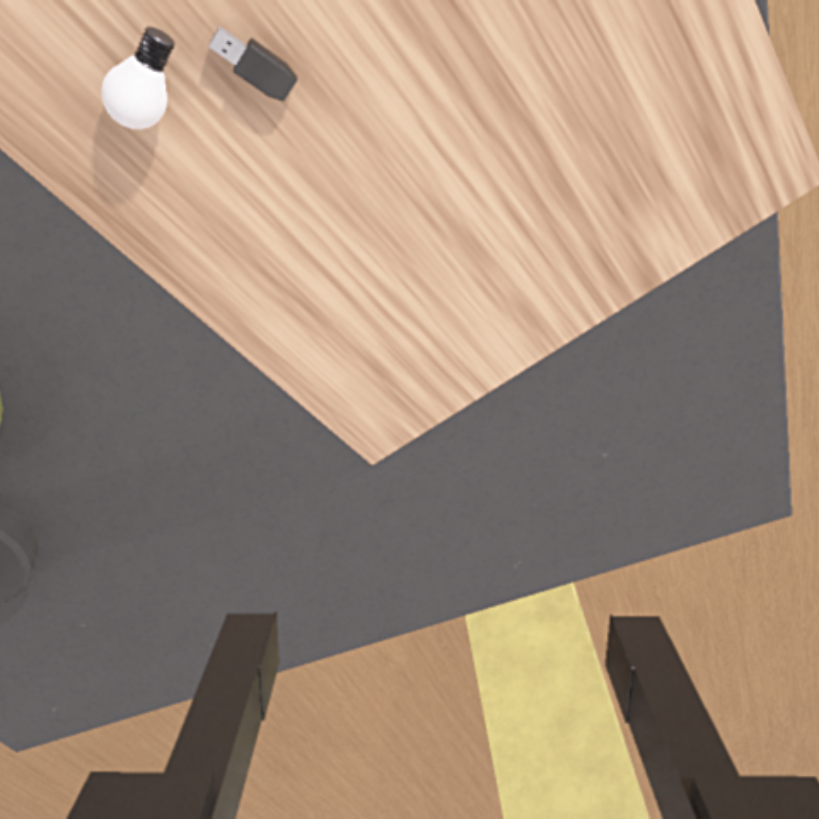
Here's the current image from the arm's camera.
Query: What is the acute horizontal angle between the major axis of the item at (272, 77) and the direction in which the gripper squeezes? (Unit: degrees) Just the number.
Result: 38
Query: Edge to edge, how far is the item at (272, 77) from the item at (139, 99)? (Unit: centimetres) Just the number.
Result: 1.3
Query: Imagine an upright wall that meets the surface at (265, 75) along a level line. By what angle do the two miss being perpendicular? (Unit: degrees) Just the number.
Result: 0
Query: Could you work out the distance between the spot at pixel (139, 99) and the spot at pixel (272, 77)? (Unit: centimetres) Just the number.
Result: 5.2
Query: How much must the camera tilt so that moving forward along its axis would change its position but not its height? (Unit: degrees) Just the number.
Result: 49
